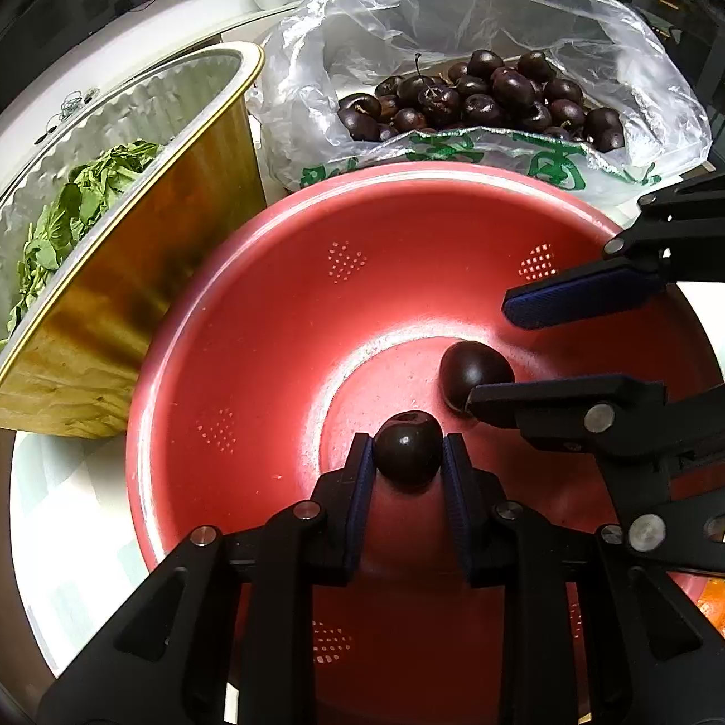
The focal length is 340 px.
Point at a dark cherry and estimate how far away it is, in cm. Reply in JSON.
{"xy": [409, 439], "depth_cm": 11.0}
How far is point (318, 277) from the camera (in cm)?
12.5
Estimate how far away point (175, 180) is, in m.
0.071
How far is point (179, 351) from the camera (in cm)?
8.9
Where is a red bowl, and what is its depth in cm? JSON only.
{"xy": [316, 325], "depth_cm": 13.3}
